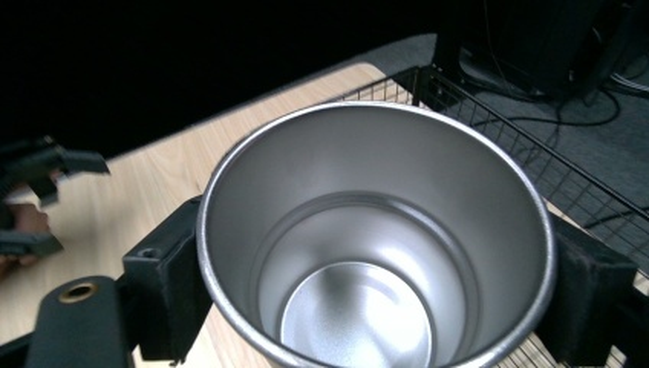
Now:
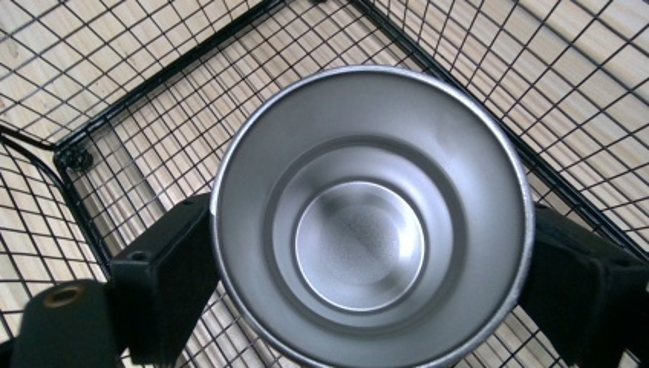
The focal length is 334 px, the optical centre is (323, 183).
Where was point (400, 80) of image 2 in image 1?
moved
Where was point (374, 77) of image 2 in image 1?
moved
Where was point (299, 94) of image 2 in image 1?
moved
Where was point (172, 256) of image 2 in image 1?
on the gripper
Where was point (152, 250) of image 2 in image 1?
on the gripper
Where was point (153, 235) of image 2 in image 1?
on the gripper
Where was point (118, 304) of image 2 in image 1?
on the gripper
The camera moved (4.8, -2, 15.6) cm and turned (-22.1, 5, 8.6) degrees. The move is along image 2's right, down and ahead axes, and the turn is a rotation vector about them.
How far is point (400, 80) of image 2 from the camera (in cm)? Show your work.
In image 1: it moved, so can't triangulate
Depth ≈ 8.0 cm
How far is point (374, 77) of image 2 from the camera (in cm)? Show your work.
In image 1: it moved, so can't triangulate
Depth ≈ 8.1 cm
